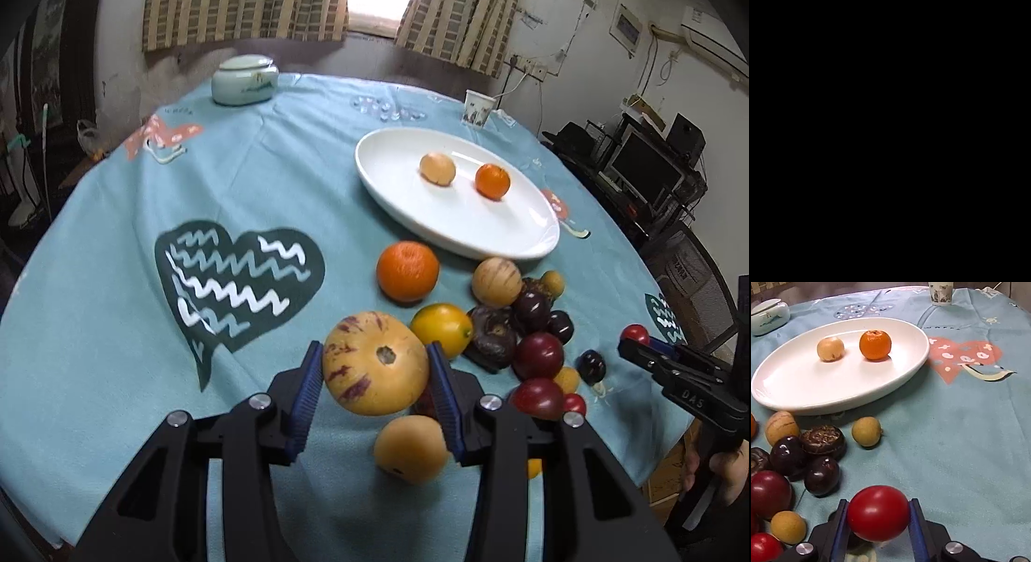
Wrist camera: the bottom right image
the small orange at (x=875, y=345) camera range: 28 cm
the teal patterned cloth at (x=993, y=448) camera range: 19 cm
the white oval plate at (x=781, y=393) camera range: 29 cm
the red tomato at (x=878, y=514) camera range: 10 cm
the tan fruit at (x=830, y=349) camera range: 31 cm
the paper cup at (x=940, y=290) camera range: 45 cm
